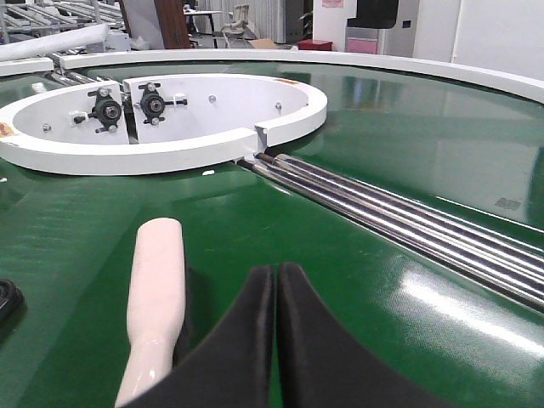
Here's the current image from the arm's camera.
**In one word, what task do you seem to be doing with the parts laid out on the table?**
Assembly

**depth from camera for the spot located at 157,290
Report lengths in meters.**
about 0.285m

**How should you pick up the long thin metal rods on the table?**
Grip one rod at a time near its middle so that it stays balanced and doesn't roll into the others.

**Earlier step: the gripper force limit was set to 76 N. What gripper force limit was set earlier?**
76 N

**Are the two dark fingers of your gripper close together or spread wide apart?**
They are close together.

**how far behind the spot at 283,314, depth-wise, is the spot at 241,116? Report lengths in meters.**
about 1.011m

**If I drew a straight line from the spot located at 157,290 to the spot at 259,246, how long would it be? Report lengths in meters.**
about 0.166m

